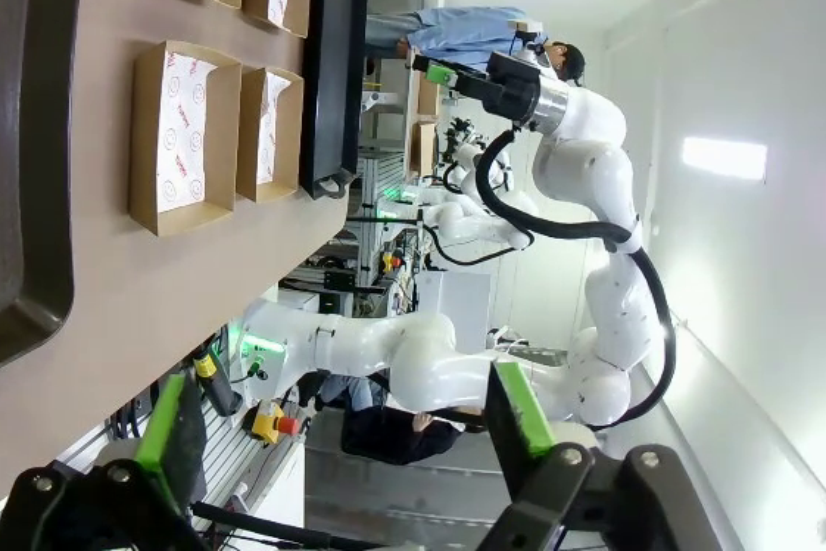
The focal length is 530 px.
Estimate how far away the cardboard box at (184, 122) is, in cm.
44.0
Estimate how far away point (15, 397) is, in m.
0.259
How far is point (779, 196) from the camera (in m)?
2.016
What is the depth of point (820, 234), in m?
1.651
